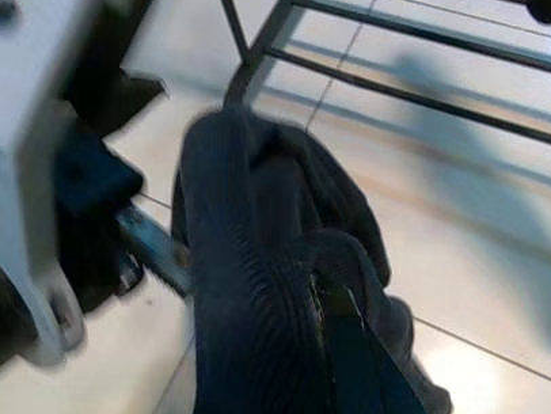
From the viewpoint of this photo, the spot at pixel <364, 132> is 94.4cm away.
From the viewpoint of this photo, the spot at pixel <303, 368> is 7.2cm away.
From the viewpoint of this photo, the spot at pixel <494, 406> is 77.9cm away.
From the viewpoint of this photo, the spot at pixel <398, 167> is 91.3cm away.
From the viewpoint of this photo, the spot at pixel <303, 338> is 7.5cm away.
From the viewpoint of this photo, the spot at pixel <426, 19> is 99.5cm away.
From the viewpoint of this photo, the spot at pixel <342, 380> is 7.3cm away.
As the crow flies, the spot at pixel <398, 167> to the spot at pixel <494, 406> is 38.7cm.
